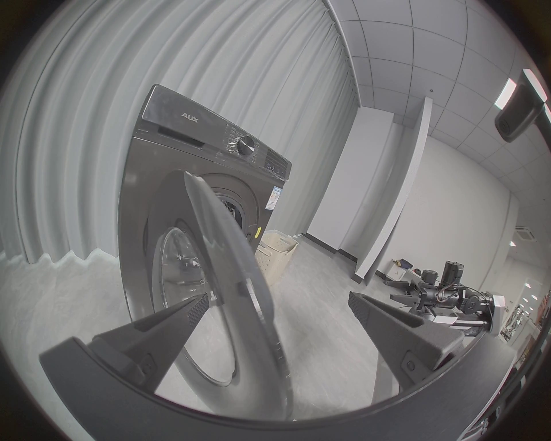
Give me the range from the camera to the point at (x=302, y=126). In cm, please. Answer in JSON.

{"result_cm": 137.5}

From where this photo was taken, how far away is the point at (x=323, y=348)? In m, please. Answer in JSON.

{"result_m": 0.681}

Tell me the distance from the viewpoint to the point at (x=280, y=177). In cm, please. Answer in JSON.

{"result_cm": 61.9}

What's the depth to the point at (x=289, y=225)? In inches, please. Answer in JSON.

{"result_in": 85.3}

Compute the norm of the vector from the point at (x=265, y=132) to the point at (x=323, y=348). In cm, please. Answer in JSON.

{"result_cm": 156.2}

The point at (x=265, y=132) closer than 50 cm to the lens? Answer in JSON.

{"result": false}

